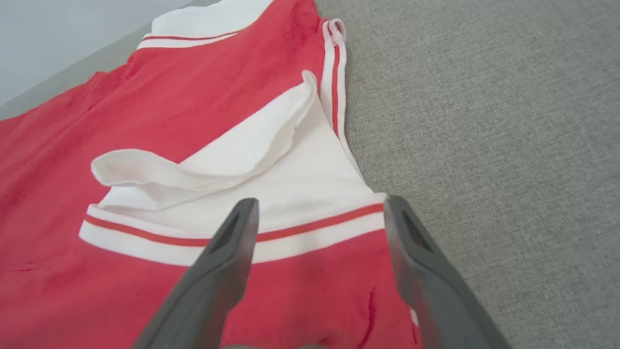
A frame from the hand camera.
Which one is more in the foreground, the spot at [399, 160] or the garment near [33, 200]?
That's the spot at [399, 160].
Check which of the spot at [525, 48] and the spot at [52, 7] is farther from the camera.
The spot at [52, 7], I'd say.
please estimate depth for the spot at [474, 180]
[cm] No need to be exact.
Depth: 13 cm.
Which is nearest the camera out of the spot at [43, 111] and the spot at [440, 184]?
The spot at [440, 184] is closest.
Check: the spot at [103, 171] nearer than 40 cm to camera? Yes or no?
Yes
